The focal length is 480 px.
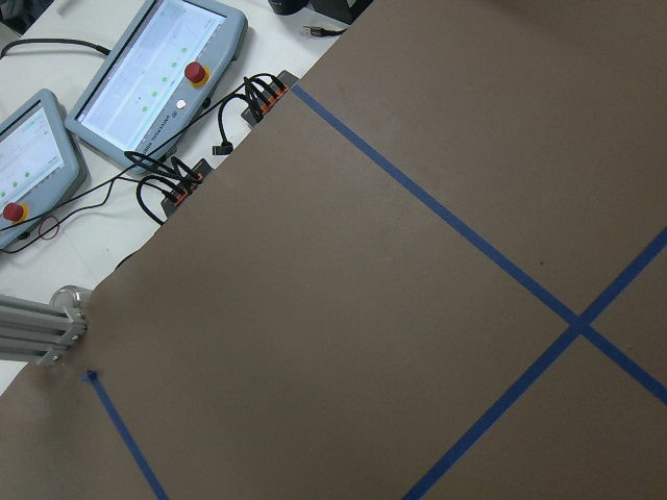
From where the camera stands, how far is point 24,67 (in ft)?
3.072

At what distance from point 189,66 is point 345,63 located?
0.282m

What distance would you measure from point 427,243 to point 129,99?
1.868 feet

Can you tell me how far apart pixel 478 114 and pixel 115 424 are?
0.507m

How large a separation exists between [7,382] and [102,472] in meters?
0.329

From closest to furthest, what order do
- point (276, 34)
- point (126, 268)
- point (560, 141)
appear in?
point (560, 141)
point (126, 268)
point (276, 34)

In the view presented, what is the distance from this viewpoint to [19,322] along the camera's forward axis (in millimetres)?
491

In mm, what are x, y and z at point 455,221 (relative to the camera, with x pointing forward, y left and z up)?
(465, -117, 26)

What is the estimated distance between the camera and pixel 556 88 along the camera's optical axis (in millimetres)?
471

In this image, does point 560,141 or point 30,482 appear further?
point 30,482

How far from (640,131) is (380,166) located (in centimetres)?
24.0

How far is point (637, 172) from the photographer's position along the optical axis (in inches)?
16.72

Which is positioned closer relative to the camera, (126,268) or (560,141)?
(560,141)

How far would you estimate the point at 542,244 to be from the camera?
43.4 cm

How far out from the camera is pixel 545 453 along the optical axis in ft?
1.272

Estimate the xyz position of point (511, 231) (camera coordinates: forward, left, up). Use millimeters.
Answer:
(446, -163, 16)

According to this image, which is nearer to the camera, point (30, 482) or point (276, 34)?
point (30, 482)

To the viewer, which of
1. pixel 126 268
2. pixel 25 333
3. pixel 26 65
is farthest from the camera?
pixel 26 65

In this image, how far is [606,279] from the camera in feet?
1.342

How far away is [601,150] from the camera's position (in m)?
0.440

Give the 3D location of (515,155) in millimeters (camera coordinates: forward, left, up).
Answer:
(465, -174, 90)

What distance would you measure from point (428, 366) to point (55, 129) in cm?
72.9

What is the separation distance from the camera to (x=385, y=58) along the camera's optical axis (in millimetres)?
544
